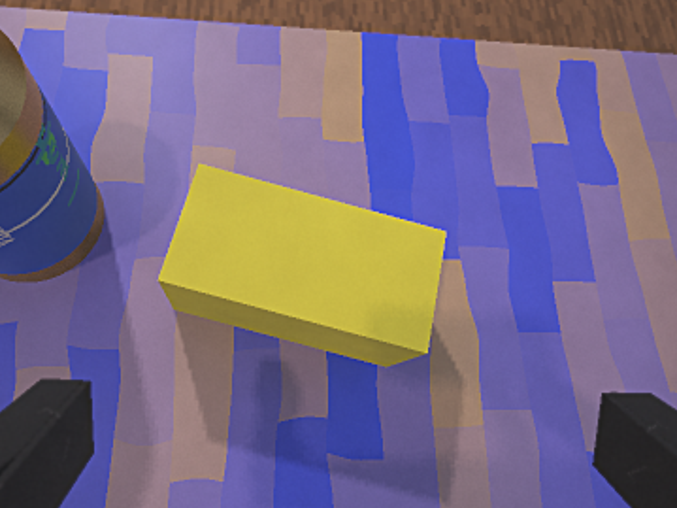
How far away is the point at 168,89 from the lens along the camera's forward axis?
272 millimetres

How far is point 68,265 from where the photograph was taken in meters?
0.23

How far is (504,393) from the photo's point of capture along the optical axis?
259 millimetres

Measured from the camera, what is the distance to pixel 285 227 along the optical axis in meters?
0.20

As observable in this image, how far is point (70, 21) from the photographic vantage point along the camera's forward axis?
0.27 m

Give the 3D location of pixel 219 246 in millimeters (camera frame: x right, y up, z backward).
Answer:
(-45, 4, -196)

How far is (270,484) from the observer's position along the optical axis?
228mm

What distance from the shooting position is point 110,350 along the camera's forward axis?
230 mm

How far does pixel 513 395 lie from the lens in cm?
26.0
